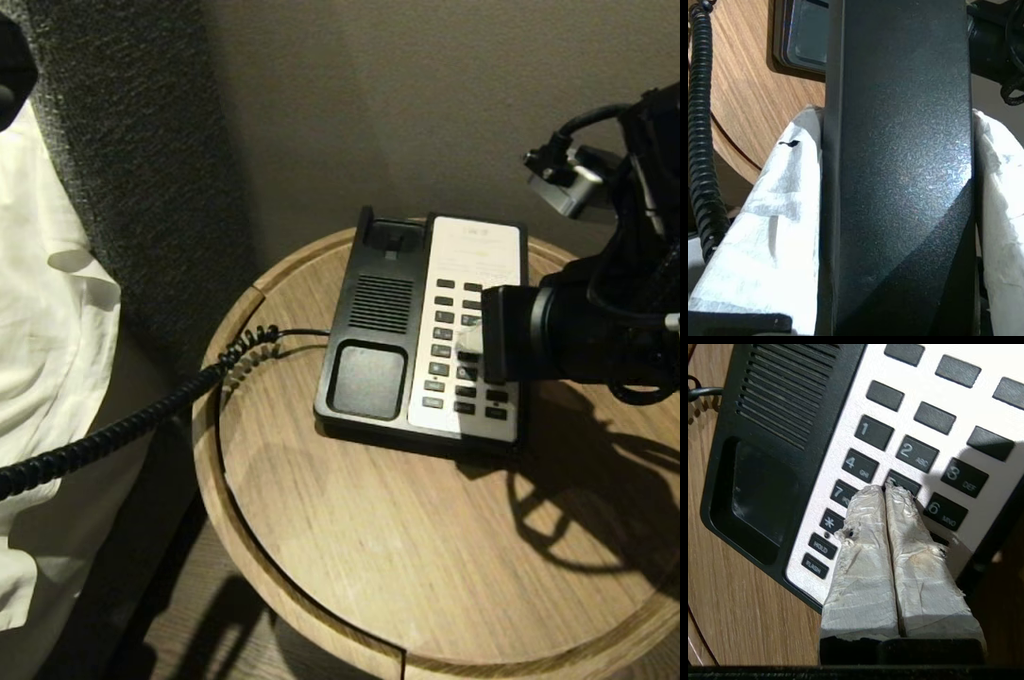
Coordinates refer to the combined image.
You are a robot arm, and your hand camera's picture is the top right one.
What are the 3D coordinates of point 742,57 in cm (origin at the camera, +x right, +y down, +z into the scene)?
(-10.5, -10.3, 41.9)

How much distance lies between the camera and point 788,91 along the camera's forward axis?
1.482 ft

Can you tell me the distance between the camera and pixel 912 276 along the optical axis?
92mm

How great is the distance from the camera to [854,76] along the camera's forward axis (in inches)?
4.01

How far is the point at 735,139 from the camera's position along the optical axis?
0.406 meters

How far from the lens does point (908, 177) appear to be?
0.098 metres

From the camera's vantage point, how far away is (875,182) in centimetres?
9.6

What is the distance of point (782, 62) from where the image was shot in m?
0.429

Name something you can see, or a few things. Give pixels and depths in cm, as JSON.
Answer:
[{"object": "phone handset", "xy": [897, 99], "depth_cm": 10.2}]

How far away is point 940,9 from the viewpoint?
10.9cm

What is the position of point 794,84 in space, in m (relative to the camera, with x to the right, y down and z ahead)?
(-0.061, -0.085, 0.456)
